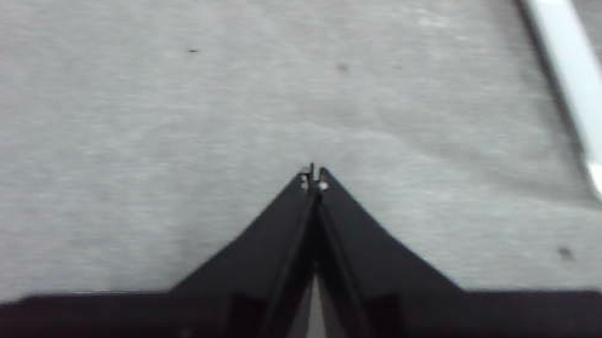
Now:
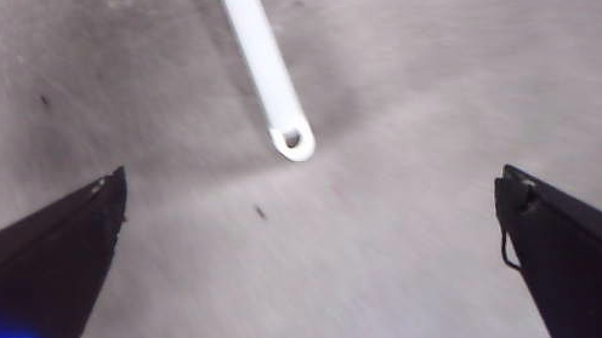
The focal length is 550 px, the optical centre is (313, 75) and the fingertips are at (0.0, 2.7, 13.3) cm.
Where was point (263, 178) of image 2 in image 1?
[575, 214]
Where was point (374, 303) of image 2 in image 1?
out of view
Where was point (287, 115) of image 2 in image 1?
out of view
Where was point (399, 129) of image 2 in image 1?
out of view
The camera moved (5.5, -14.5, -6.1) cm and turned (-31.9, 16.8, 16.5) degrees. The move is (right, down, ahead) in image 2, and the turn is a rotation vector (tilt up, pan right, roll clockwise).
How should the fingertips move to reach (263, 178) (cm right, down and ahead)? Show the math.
In image 1: (575, 214)
Lens distortion: small
With the camera's turn undone = (575, 214) rotated by (31.9, -16.8, -16.5) degrees = (386, -153)
Shift in y = -153 - 178 = -331 px
Pixels from centre = -153 - 75 = -228 px
Depth = (focal length * move down - pixels from centre * move ahead) / shift = (550 * (-14.5) - (-228) * (-6.1)) / (-331) = (-7975 - 1390.8) / (-331) = -9365.8 / (-331) = 28.3 cm
Right of the camera = (x - centre x) * depth / focal length = (263 - 313) * 28.3 / 550 = -2.6 cm
Down from the camera = (y - centre y) * depth / focal length = (178 - 75) * 28.3 / 550 = 5.3 cm
From the fingertips = (right, down, depth) - fingertips = (-2.6, 5.3, 28.3) - (0.0, 2.7, 13.3) = (-2.6, 2.6, 15.0) cm
Would the fingertips close on that exact spot? no
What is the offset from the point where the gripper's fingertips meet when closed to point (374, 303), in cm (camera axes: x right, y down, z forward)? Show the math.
In image 1: out of view, so can't triangulate
Estimated depth: about 28.0 cm
Right of the camera = (x - centre x) * depth / focal length = (374 - 313) * 28.0 / 550 = 3.1 cm
Down from the camera = (y - centre y) * depth / focal length = (303 - 75) * 28.0 / 550 = 11.6 cm
From the fingertips = (right, down, depth) - fingertips = (3.1, 11.6, 28.0) - (0.0, 2.7, 13.3) = (3.1, 8.9, 14.7) cm
Would the fingertips close on that exact spot? no
